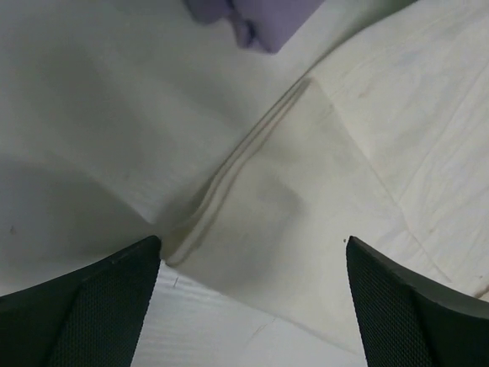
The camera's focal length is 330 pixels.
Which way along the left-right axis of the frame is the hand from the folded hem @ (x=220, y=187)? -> Right
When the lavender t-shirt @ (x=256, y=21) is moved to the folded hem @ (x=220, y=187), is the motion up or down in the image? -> Down
